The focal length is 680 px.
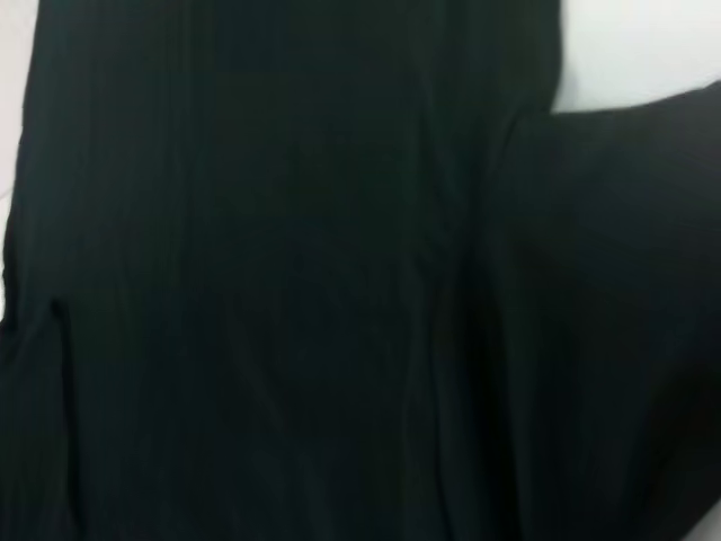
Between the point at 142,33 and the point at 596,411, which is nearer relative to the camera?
the point at 596,411

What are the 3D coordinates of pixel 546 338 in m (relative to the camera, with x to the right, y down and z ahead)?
(0.061, 0.022, 0.231)

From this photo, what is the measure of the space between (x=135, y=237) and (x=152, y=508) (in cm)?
17.1

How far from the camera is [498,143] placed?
0.852 ft

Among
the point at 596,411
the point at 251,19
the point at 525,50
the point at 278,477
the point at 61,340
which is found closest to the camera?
the point at 596,411

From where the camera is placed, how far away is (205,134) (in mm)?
411

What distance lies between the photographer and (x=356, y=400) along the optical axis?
28.2cm

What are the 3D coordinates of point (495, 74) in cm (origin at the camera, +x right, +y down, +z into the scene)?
(5.0, -7.7, 26.8)

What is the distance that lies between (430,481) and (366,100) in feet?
0.563

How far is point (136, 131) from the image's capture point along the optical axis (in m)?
0.473

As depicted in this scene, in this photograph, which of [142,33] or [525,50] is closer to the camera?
[525,50]

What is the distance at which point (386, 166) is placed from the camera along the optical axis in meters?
0.299

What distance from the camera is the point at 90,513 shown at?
40.5cm

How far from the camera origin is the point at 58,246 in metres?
0.522

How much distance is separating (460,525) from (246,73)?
274mm

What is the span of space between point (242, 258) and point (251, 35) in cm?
13.5

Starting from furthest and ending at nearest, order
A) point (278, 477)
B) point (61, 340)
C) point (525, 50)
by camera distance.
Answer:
point (61, 340), point (278, 477), point (525, 50)

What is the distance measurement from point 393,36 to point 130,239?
0.231 meters

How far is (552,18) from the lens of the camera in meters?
0.257

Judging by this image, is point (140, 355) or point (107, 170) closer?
point (140, 355)

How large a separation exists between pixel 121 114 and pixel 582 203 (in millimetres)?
375

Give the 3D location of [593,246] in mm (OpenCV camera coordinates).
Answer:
(75, -9, 227)

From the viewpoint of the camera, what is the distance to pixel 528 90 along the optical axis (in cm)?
25.7
